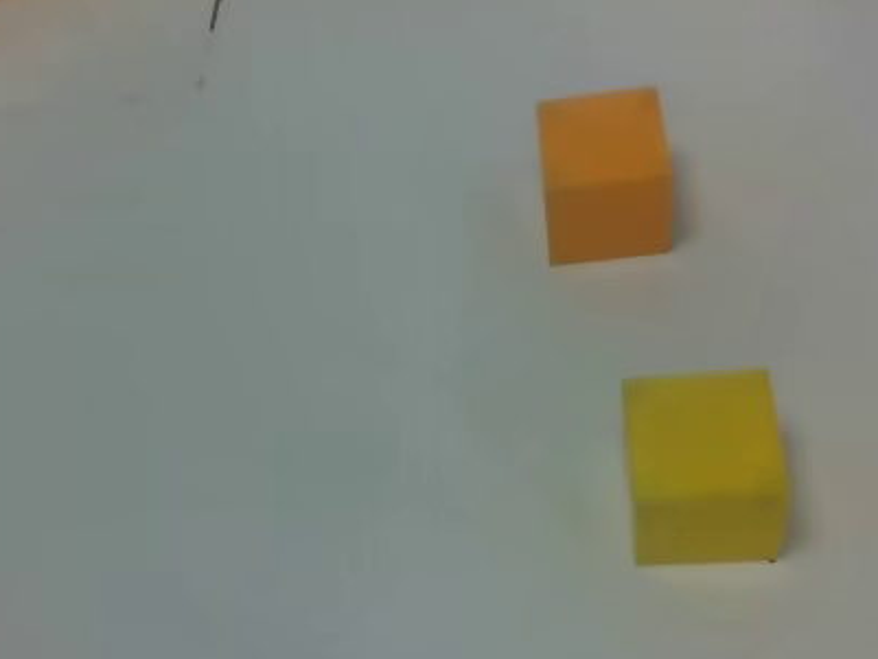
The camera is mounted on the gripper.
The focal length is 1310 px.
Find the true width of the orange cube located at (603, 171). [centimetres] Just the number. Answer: 4.0
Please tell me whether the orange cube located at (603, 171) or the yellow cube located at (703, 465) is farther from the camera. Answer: orange cube
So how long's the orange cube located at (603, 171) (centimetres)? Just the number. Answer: 5.7
